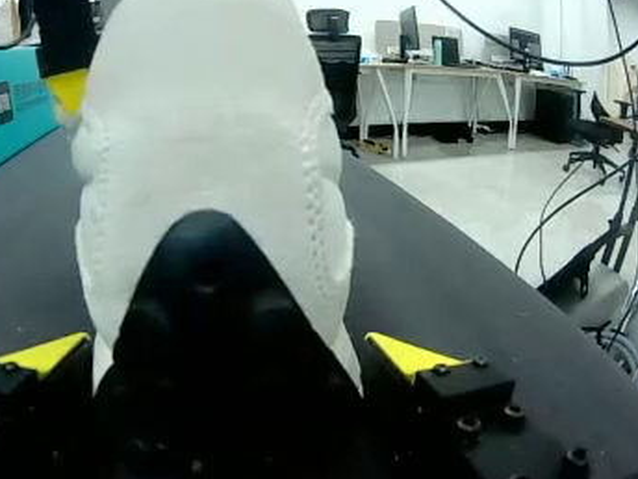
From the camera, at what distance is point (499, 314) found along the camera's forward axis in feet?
0.531

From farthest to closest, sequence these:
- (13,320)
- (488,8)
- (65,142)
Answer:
(488,8) → (65,142) → (13,320)

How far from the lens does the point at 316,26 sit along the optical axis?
2.167 m

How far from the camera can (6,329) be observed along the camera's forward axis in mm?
127

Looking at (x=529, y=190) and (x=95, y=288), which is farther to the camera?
(x=529, y=190)

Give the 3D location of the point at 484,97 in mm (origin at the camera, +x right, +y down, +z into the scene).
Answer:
(1826, -1404, 3683)

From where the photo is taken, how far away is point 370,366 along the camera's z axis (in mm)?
108

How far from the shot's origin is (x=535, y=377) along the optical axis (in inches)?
4.97

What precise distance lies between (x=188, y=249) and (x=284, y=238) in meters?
0.018

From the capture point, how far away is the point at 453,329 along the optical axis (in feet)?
0.503

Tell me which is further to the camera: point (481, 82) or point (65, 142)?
point (481, 82)

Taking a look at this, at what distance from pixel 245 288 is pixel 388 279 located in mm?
126

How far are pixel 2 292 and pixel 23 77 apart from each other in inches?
18.53

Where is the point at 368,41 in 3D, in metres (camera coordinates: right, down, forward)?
(0.519, -1.730, 3.185)

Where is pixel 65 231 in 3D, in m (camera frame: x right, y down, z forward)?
(-0.163, -0.003, 0.216)

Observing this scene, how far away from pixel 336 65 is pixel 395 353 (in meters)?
2.495

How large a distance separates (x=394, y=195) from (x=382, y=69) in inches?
112.75

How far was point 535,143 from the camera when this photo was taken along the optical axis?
3.828 metres

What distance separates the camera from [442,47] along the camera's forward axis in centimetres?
298.0

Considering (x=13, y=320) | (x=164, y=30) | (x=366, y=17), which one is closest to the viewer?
(x=164, y=30)

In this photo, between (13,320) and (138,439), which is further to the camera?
(13,320)

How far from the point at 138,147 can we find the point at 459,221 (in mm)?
2182

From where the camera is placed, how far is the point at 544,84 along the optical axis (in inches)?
143.98
